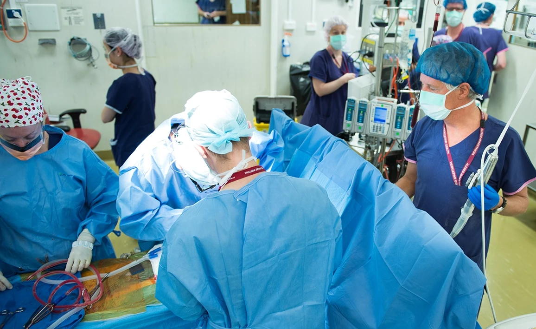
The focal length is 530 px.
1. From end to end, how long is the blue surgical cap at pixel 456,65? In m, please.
0.25 meters.
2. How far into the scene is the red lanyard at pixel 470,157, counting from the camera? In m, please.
1.86 meters.
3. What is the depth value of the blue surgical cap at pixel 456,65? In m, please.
1.84 meters.
